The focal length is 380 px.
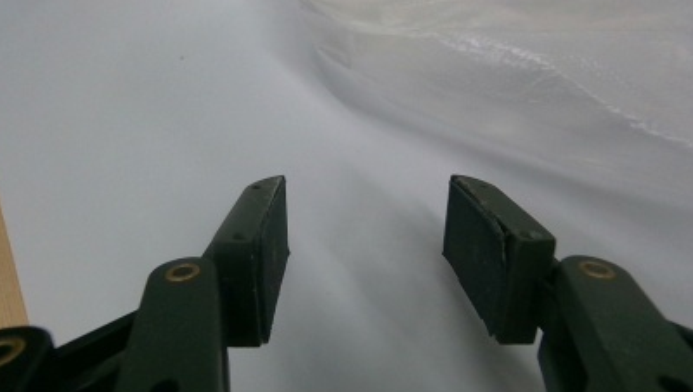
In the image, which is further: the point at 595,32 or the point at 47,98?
the point at 47,98

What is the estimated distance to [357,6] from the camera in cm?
17.3

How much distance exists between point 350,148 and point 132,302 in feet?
0.329

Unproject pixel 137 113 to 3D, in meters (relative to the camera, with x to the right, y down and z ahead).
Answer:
(-0.103, -0.041, 0.184)

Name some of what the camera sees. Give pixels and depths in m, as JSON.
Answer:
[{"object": "table", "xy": [116, 158], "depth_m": 0.175}]

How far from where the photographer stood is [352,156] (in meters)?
0.141

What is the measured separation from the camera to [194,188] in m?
0.156

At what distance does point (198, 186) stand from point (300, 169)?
45mm

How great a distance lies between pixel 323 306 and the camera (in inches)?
4.79

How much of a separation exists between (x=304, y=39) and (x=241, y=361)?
137 mm

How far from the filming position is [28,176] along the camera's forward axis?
0.188 meters

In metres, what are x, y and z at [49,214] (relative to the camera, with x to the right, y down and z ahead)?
(-0.138, 0.008, 0.173)

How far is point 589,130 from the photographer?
121mm

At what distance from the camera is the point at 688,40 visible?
0.123 metres

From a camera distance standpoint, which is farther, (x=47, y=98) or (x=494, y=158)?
(x=47, y=98)

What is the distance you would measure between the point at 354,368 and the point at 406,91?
0.101 metres

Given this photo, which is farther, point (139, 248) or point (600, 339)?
point (139, 248)

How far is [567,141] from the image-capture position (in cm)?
12.2
